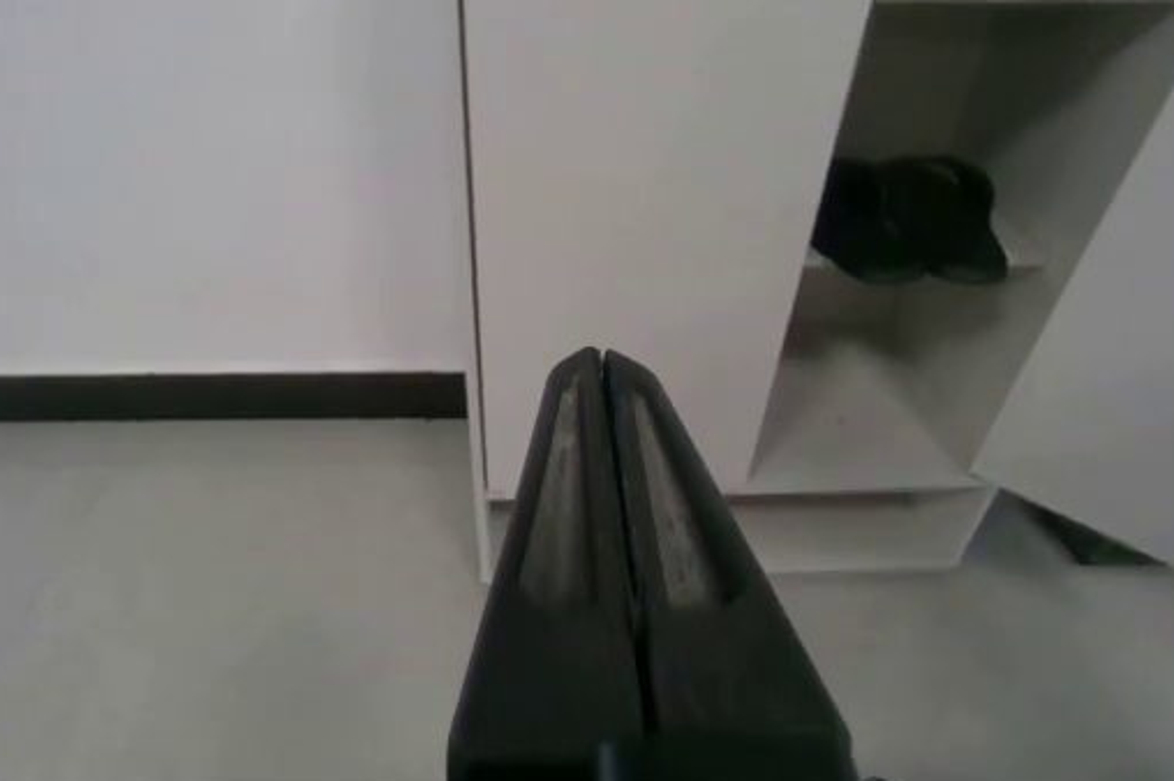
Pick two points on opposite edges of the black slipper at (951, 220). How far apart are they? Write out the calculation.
Real span ~ 8.0 cm
Edges: (897, 231), (990, 213)
Apparent span = sqrt((990 - 897)**2 + (231 - 213)**2) = 95 px
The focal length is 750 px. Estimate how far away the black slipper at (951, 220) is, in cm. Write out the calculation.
Depth = focal length * real span / apparent span = 750 * 8.0 / 95 = 63.2 cm
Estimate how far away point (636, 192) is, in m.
0.488
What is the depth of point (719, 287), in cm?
54.1
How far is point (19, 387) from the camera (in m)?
0.892
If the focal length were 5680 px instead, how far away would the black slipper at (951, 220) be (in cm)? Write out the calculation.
Depth = focal length * real span / apparent span = 5680 * 8.0 / 95 = 478.3 cm
